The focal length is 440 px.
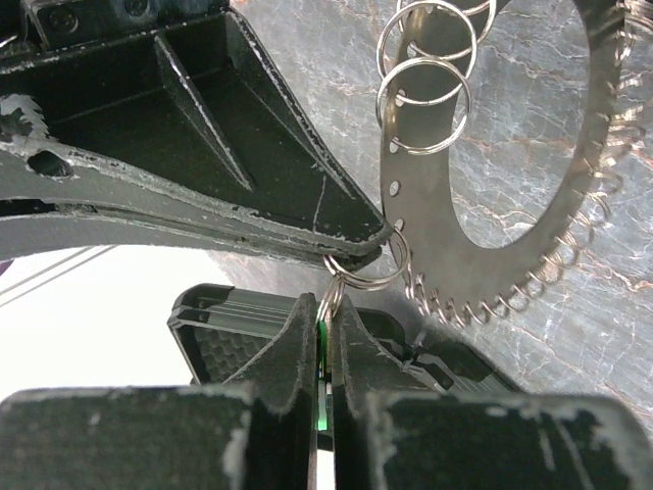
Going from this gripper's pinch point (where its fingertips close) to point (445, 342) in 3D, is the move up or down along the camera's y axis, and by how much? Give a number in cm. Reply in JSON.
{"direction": "down", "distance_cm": 6.8}

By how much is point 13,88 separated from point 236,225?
0.061 m

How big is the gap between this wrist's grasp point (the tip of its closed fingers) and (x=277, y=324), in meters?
0.239

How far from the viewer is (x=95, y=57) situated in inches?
4.33

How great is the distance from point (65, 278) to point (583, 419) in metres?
1.009

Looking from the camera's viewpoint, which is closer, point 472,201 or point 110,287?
point 472,201

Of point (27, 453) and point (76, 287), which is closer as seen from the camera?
point (27, 453)

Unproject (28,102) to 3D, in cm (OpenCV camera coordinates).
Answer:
(-7.1, -3.4, 10.4)

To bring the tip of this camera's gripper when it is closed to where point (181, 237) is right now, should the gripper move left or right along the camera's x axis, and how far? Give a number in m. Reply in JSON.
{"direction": "left", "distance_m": 0.039}

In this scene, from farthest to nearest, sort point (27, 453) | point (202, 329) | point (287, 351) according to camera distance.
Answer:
point (202, 329), point (287, 351), point (27, 453)

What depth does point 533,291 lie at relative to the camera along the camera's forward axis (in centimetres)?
29.6

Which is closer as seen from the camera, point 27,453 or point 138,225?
point 27,453

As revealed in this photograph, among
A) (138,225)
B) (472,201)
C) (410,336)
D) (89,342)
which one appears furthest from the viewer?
(89,342)

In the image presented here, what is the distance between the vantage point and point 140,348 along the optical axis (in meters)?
0.819

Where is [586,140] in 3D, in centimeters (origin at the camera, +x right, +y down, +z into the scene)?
(13.1, -5.3, 21.9)

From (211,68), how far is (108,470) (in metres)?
0.123

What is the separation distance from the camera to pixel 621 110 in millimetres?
200

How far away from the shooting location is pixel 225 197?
109 mm

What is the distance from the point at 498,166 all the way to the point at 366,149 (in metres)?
0.117

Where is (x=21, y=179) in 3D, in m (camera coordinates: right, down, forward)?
(-0.071, -0.015, 0.103)

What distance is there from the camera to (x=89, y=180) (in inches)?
4.05

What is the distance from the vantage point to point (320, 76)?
350 millimetres

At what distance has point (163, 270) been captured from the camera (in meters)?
0.918

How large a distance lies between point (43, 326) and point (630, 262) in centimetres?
92.0

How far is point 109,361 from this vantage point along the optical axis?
0.798m

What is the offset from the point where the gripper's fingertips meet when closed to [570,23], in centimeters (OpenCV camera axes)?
(11.1, -12.0, 4.8)
